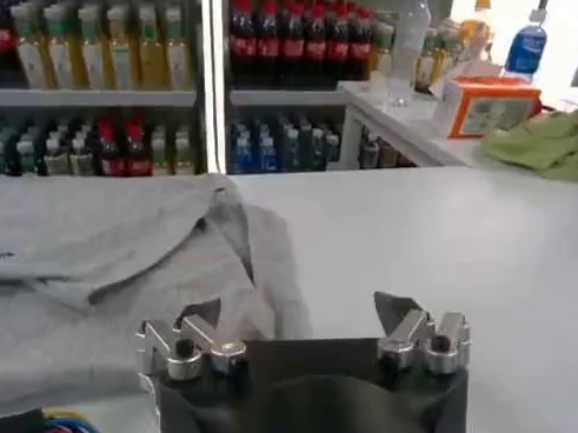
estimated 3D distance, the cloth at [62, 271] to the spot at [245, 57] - 96.4 centimetres
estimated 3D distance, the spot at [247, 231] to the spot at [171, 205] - 9.0 centimetres
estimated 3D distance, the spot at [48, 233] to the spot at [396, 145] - 66.2 centimetres
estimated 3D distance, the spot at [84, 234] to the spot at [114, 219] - 3.4 centimetres
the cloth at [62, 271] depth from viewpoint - 28.9 centimetres
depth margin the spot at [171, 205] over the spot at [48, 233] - 5.5 centimetres
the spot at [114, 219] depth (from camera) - 36.5 centimetres
